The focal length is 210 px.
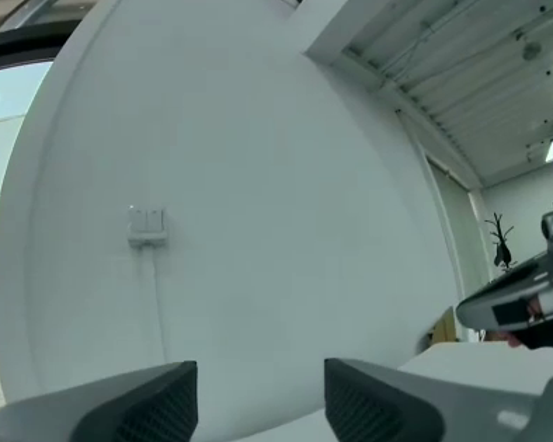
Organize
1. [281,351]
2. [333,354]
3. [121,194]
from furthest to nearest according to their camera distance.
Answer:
1. [333,354]
2. [281,351]
3. [121,194]

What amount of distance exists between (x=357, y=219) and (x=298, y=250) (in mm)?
338

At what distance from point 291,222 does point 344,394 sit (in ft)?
1.91

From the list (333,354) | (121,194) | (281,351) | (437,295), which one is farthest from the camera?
(437,295)

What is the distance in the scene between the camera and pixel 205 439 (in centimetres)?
29.9

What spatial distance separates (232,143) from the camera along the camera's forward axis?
637 mm

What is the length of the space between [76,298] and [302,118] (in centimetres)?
95.8

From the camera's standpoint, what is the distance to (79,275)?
1.040 feet

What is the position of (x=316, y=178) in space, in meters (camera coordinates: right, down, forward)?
(0.145, -0.154, 0.773)

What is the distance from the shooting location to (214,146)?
60.0cm

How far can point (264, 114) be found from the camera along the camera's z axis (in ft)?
2.50

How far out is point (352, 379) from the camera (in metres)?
0.06

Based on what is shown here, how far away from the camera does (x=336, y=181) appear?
2.719ft

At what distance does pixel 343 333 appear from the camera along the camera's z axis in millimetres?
595

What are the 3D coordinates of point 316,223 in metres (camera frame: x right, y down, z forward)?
(0.131, 0.008, 0.693)

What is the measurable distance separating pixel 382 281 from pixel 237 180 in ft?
2.19

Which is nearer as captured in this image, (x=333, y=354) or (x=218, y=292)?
(x=218, y=292)

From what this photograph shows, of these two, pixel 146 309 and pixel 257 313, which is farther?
pixel 257 313

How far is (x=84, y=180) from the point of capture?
1.267ft

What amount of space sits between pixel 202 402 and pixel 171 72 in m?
0.98

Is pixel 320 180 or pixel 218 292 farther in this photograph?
pixel 320 180

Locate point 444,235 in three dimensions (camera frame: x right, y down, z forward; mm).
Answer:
(1262, 65, 1388)

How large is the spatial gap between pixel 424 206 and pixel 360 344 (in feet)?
3.66
